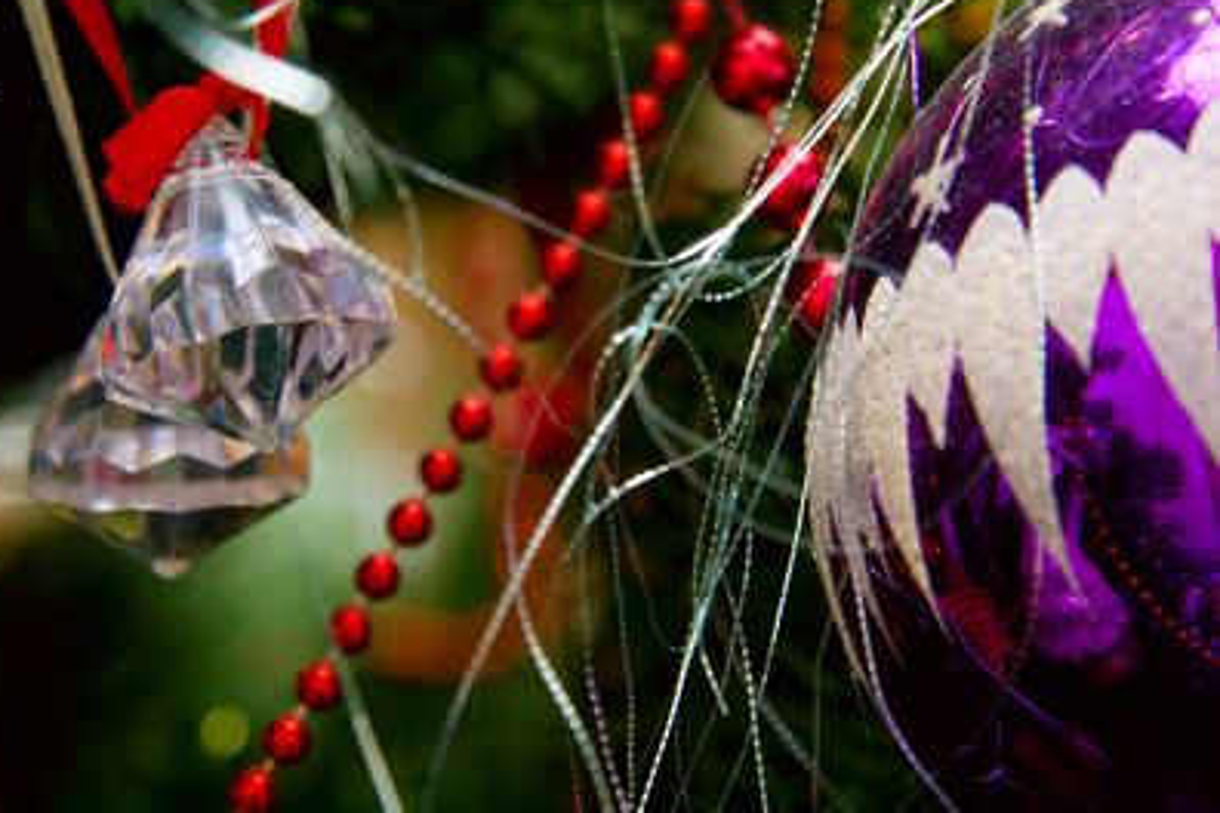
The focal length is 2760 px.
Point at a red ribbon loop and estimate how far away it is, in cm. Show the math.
Position in the image: (170, 137)
Edge pixels: (103, 186), (248, 90)
Size in pixels = sqrt((248 - 103)^2 + (186 - 90)^2) = 174 px
Real size ≈ 1.9 cm
Depth = focal length * real size / size in pixels = 2760 * 1.9 / 174 = 30.1 cm
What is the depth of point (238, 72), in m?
0.30
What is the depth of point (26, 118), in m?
0.35
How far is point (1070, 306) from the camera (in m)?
0.25
